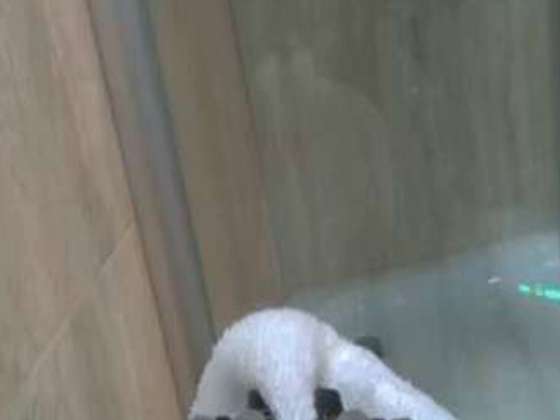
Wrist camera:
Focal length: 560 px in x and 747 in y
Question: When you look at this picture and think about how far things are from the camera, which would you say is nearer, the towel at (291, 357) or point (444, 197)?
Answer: The towel at (291, 357) sits closer.

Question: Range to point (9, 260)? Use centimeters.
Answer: Roughly 30.7cm from the viewpoint.

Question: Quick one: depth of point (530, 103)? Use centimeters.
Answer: 49.0cm, roughly.

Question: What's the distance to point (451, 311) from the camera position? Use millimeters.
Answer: Roughly 534mm from the viewpoint.

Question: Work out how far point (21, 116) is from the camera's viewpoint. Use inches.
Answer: About 13.2in.

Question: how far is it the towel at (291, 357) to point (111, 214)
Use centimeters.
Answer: About 30.5cm, straight-line.

